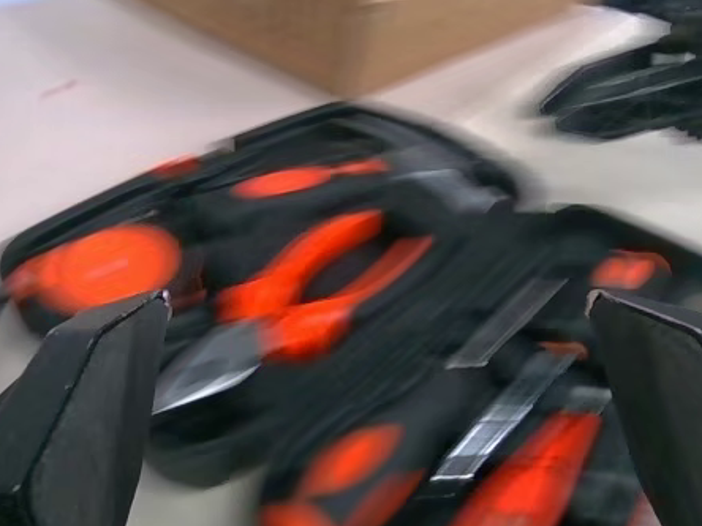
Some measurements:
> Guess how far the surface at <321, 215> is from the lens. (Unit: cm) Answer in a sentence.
The distance between the lens and the surface at <321, 215> is 27.8 cm.
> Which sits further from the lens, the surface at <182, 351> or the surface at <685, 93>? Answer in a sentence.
Of the pair the surface at <685, 93> and the surface at <182, 351>, the one farther out is the surface at <685, 93>.
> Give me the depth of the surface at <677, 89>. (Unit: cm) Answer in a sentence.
In this image, the depth of the surface at <677, 89> is roughly 31.9 cm.
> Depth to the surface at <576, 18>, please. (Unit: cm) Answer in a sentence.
The camera sees the surface at <576, 18> at a depth of 63.5 cm.
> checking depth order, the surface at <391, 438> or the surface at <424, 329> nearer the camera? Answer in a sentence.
Between the surface at <424, 329> and the surface at <391, 438>, the nearer to the camera turns out to be the surface at <391, 438>.
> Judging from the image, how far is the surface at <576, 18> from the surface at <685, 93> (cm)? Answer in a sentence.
Measured in 3D, the distance from the surface at <576, 18> to the surface at <685, 93> is 35.7 cm.
